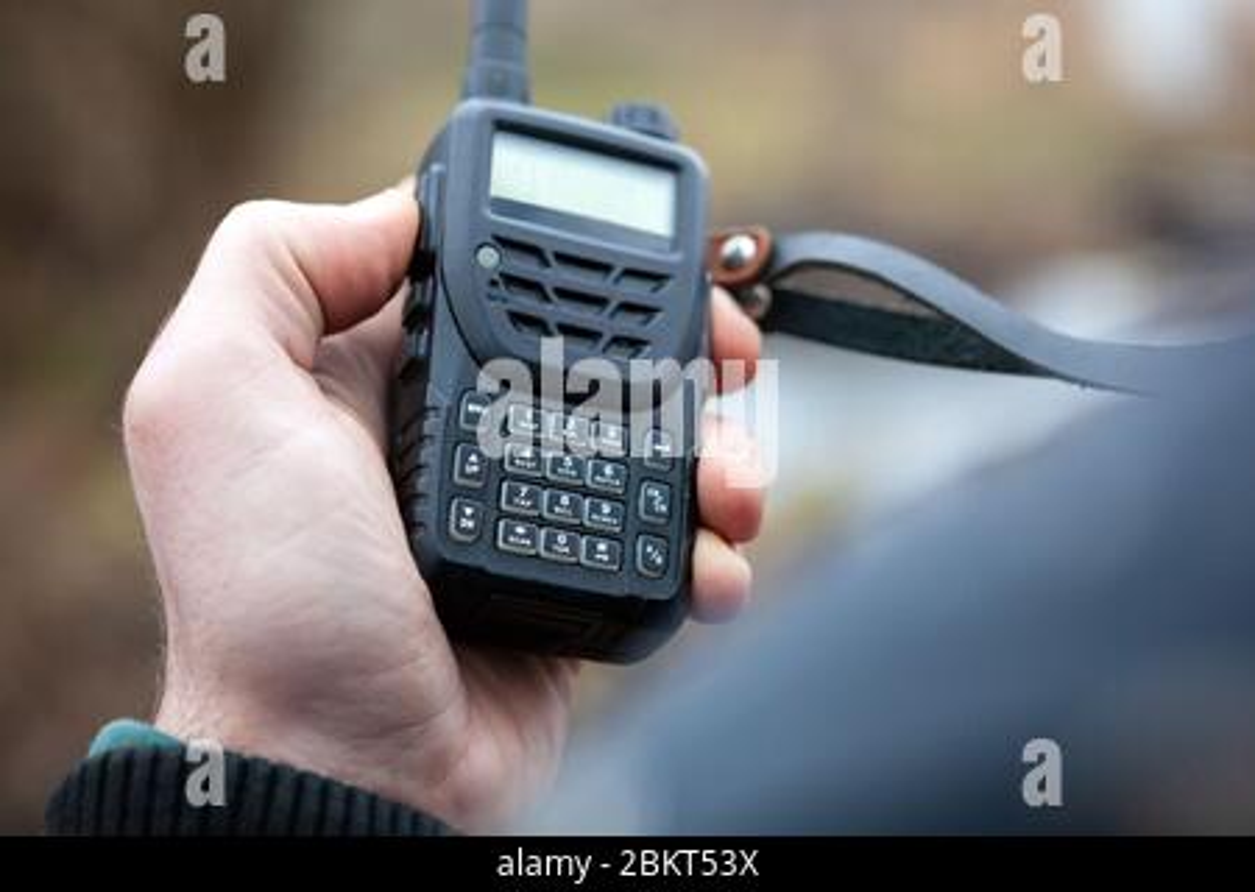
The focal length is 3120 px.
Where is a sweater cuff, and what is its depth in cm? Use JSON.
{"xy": [241, 809], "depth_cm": 57.1}
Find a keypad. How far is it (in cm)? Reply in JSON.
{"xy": [564, 489], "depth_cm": 62.7}
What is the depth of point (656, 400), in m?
0.641
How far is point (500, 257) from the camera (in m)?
0.637
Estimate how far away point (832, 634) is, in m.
0.593
